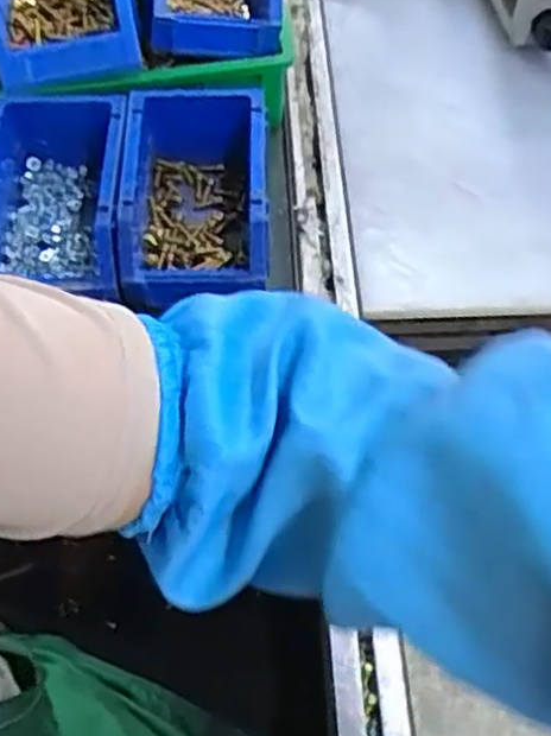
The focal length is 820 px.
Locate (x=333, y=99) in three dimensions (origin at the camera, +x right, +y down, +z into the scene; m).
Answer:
(0.053, -0.250, 0.773)

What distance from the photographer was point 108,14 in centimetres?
63.1

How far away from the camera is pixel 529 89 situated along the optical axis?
0.753 metres

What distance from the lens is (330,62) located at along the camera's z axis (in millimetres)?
810

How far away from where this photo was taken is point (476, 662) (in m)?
0.241

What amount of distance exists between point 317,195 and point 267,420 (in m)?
0.453

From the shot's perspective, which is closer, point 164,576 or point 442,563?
point 442,563

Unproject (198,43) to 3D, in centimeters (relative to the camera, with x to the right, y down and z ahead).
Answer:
(-5.9, -24.7, 63.1)

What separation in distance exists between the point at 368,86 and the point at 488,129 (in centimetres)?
13.2

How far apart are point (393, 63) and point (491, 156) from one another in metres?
0.163

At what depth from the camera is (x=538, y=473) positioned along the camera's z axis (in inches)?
8.00

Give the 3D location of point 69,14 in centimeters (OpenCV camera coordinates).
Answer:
(-15.9, -27.2, 63.4)

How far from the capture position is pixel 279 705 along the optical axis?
61.2cm

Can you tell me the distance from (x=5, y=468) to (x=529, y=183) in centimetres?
54.9

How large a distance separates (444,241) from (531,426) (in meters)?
0.467

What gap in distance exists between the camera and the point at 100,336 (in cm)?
26.7

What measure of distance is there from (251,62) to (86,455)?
464 millimetres

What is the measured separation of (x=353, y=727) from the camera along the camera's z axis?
1.470 ft

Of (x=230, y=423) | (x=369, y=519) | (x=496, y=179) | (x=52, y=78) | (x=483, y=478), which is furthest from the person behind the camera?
(x=496, y=179)

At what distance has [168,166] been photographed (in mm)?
652

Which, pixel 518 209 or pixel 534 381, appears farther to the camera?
pixel 518 209

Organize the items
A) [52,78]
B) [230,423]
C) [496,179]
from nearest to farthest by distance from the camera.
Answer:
[230,423] → [52,78] → [496,179]

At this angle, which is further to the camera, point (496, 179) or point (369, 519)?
point (496, 179)
